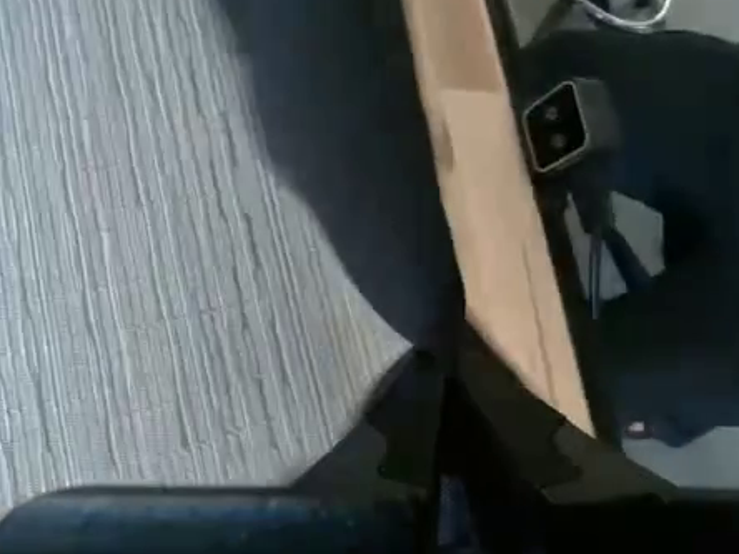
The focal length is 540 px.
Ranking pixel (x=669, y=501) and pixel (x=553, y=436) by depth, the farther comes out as pixel (x=553, y=436).
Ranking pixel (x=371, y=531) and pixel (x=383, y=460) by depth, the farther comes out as pixel (x=383, y=460).
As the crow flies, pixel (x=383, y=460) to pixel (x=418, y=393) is 20 millimetres.
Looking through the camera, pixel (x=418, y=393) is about 81 millimetres away.
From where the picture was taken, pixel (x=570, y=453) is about 63 millimetres away.
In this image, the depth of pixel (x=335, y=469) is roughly 62 millimetres.
